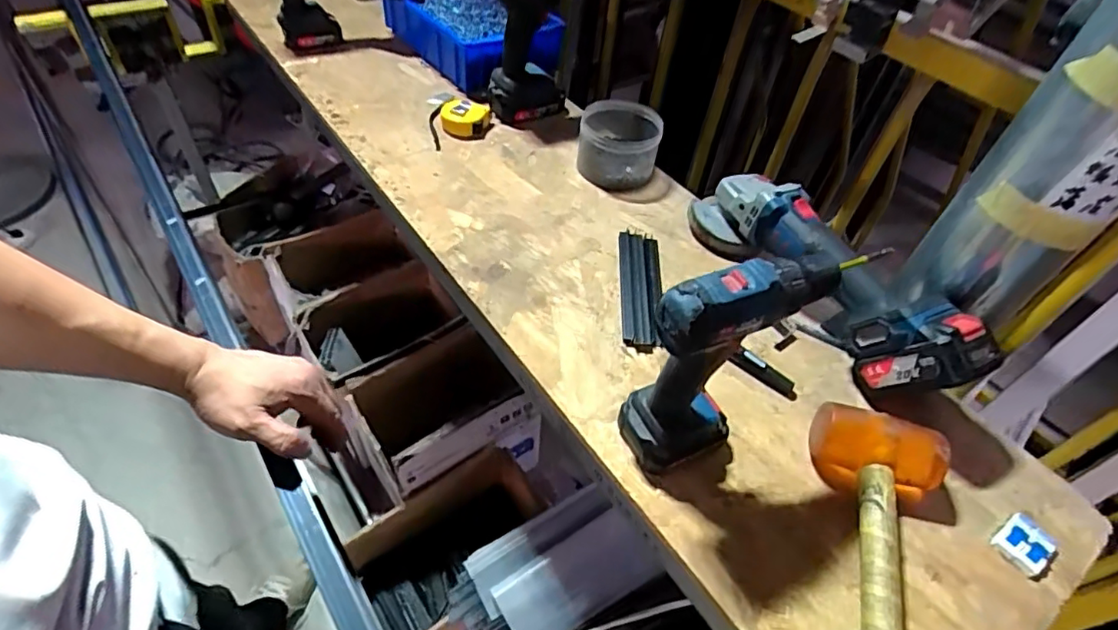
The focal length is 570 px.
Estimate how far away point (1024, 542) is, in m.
0.511
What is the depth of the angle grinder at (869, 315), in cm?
65.4
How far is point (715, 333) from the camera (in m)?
0.459
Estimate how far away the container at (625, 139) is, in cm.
83.1
